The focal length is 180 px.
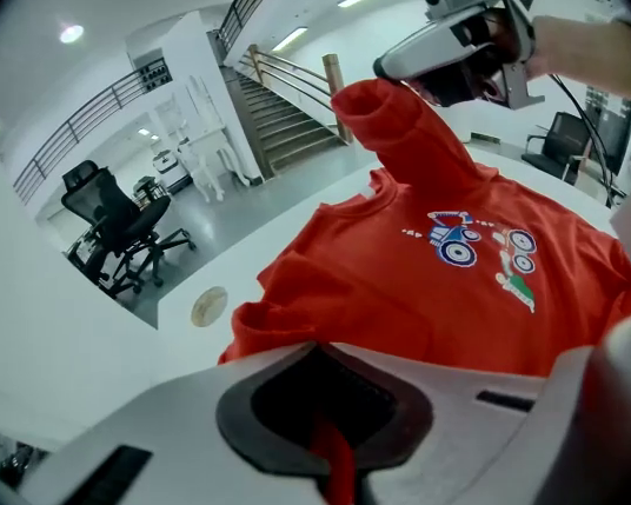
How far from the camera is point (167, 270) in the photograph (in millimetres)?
1261

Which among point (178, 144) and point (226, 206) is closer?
point (226, 206)

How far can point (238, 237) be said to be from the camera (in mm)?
1331

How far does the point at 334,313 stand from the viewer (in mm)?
149

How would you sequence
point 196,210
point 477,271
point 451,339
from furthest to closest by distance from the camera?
point 196,210 → point 477,271 → point 451,339

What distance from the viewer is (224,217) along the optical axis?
1654mm

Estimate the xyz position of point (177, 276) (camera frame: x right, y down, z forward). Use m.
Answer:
(-1.064, 0.174, 1.168)

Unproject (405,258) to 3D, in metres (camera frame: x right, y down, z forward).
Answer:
(0.095, 0.006, 0.177)

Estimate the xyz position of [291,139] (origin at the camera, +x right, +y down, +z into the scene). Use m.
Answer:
(-0.338, -1.588, 2.265)

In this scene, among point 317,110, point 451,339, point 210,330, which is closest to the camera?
point 451,339

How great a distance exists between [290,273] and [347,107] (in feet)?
0.547

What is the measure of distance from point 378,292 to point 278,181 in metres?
2.014

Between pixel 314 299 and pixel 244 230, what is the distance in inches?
53.74

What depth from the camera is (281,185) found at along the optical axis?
72.06 inches

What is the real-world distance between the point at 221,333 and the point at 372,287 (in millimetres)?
167

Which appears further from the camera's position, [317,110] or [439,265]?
[317,110]

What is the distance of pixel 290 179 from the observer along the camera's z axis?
1887 mm

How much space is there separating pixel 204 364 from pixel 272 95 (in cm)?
410.8

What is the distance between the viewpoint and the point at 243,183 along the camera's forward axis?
2.229 metres

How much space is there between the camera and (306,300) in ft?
0.517

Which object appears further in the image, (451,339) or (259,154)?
(259,154)

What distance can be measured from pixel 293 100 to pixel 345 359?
389.5 cm

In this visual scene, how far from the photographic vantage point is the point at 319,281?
0.168 metres
